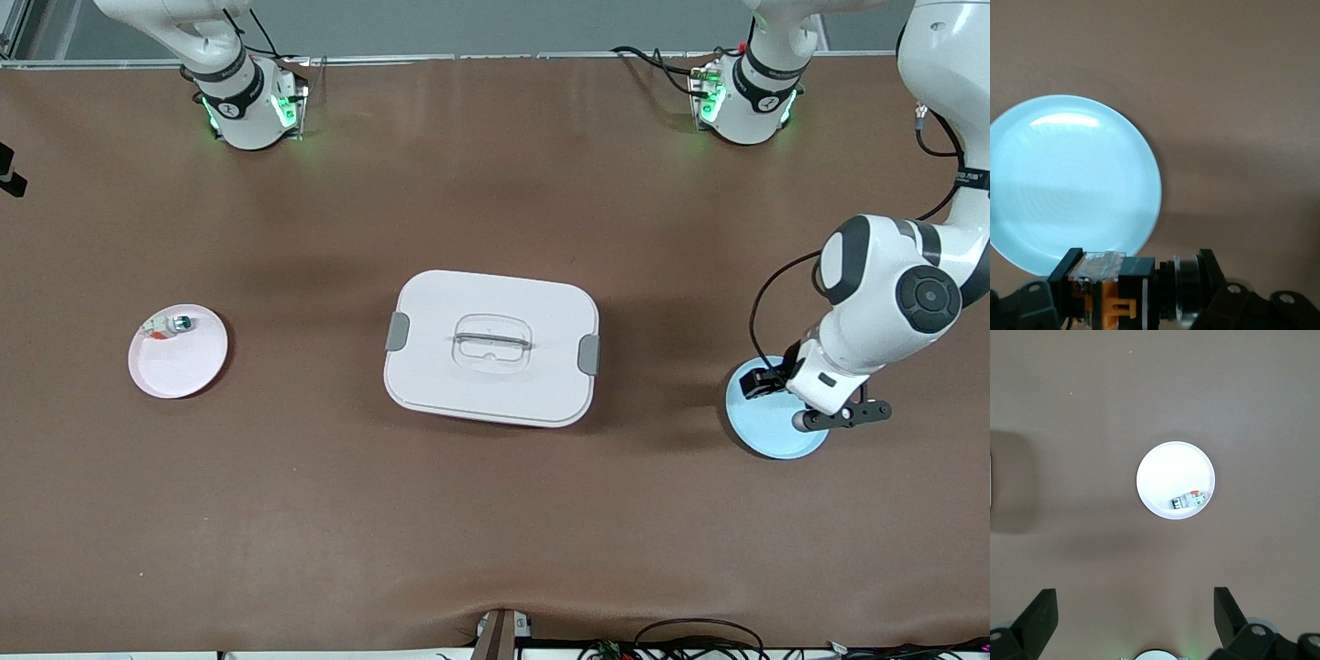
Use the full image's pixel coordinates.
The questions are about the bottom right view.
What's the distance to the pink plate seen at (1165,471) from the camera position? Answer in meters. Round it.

0.64 m

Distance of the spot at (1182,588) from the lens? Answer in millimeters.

689 mm

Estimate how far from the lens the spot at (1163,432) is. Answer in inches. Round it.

25 in

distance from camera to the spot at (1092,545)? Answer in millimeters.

676 mm

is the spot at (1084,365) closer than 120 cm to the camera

yes

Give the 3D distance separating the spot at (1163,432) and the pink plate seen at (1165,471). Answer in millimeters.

91 mm

